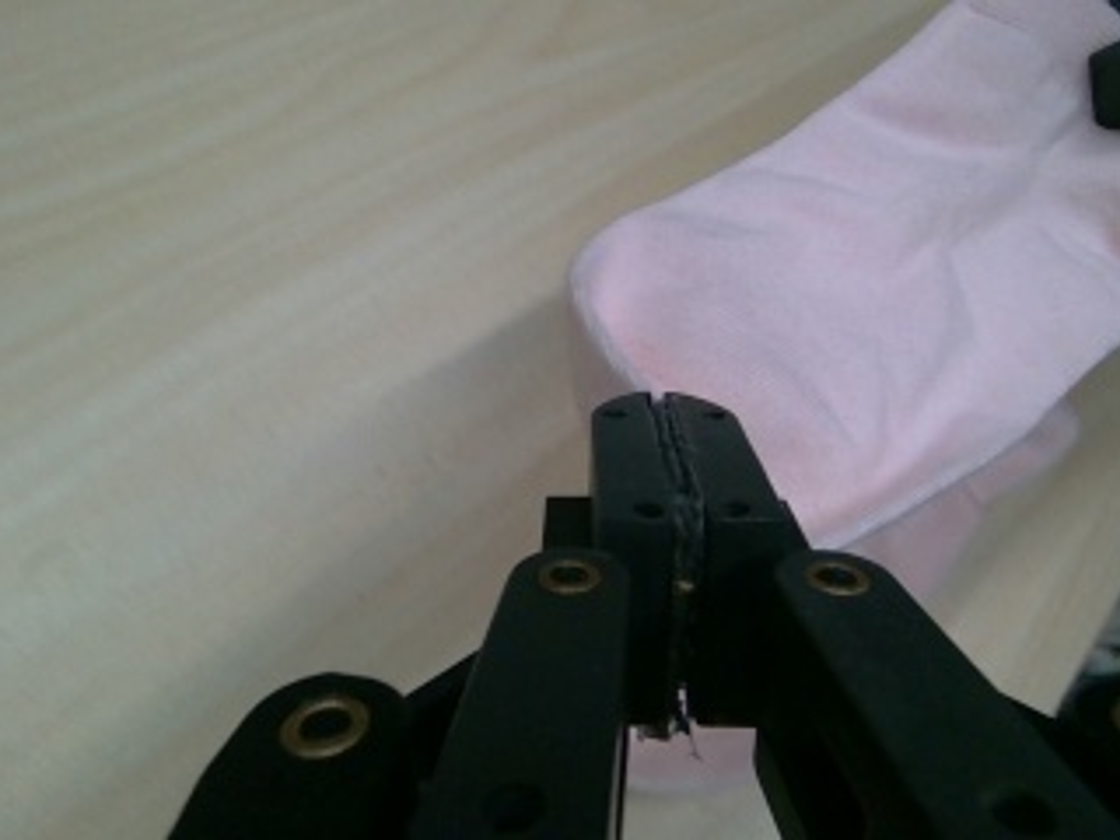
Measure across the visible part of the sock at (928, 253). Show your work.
Physical size ≈ 7.8 cm
Endpoints: (830, 105), (1037, 417)
Size in pixels = √((1037 − 830)² + (417 − 105)²) = 374 px
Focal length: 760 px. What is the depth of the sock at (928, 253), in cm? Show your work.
Distance = focal length × physical size ÷ size in pixels = 760 × 7.8 ÷ 374 = 15.9 cm
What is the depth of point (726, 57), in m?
0.28
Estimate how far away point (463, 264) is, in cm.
20.8
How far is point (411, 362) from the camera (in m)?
0.19
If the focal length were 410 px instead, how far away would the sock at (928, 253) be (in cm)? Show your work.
Distance = focal length × physical size ÷ size in pixels = 410 × 7.8 ÷ 374 = 8.6 cm
